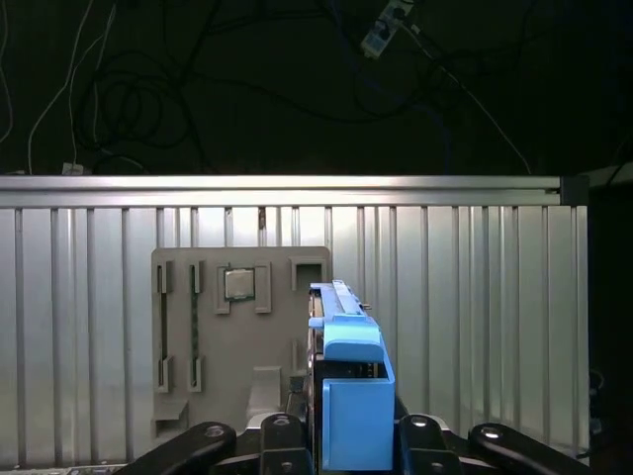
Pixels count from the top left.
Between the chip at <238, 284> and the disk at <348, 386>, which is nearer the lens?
The disk.
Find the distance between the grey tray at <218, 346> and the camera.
Roughly 457 mm.
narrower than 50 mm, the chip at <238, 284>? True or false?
True.
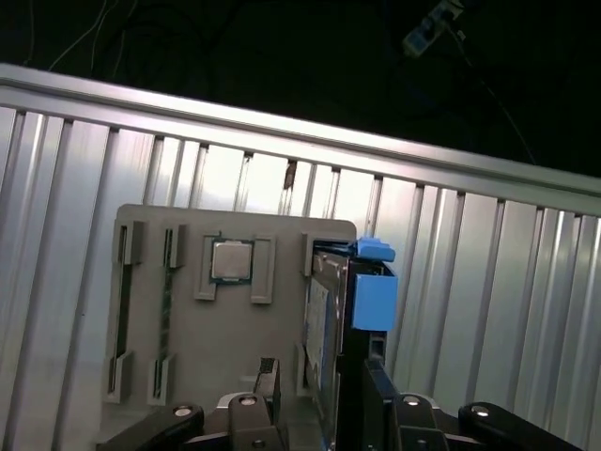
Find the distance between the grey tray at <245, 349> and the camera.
Roughly 321 mm.
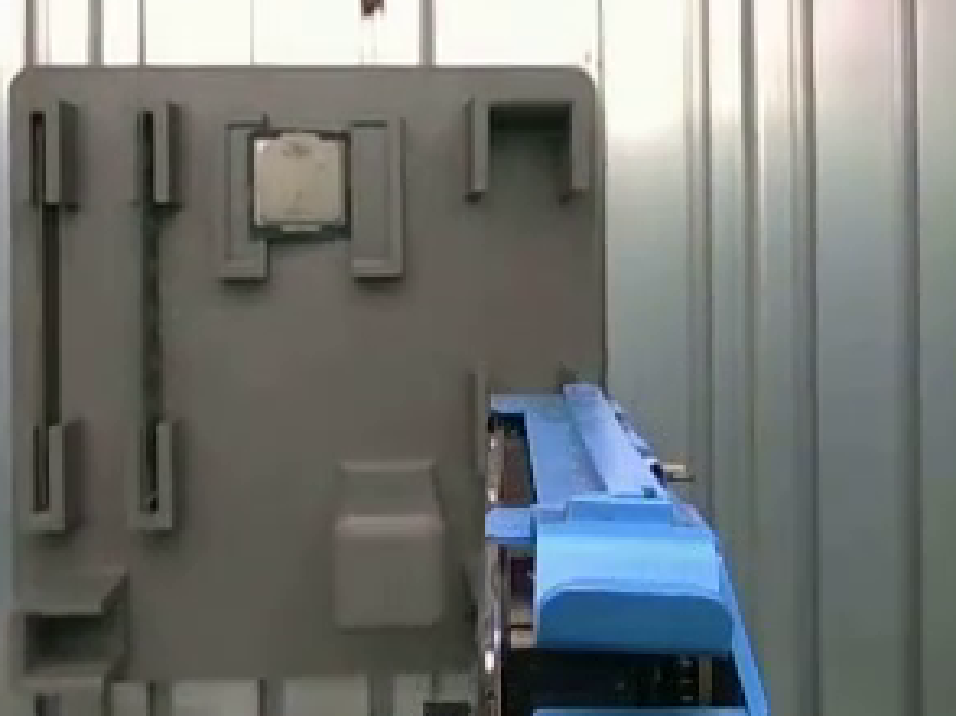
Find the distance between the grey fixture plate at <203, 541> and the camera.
Roughly 454 mm.
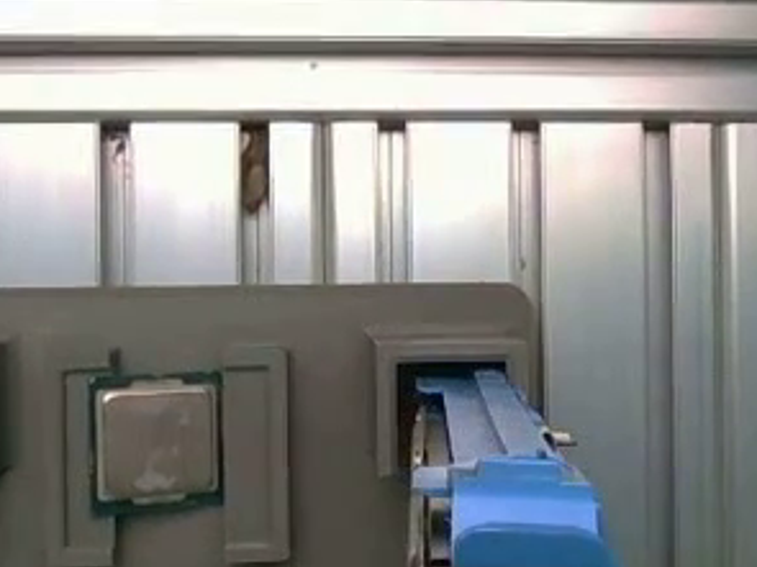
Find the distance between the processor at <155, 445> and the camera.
Roughly 277 mm.
